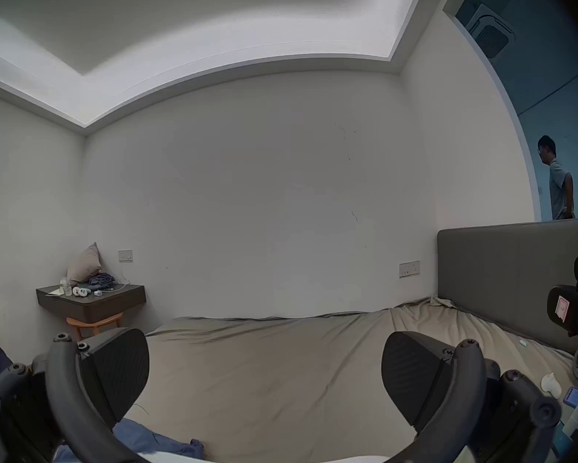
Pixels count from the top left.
> Any idea how far point [405, 300] is from point [181, 291], in cm? Round it.
165
> What depth would a depth sensor at the camera report for point [405, 300], in cm? Round it.
133
> How far off is point [244, 168] from whoever took this picture, in cm? Round it.
138
> Checking: how far is point [181, 291] from my camera right now, in cm? Round it.
137
> What's the depth to point [131, 322], in cm? Round it.
137
> Tell me: point [210, 310] or point [206, 405], which is nearer the camera?
point [206, 405]
> If I'm looking through this camera, how far away is point [210, 129], in cm? Round it.
140
> What's the spatial distance between point [210, 310] and point [131, 322], in cm? Round it.
84
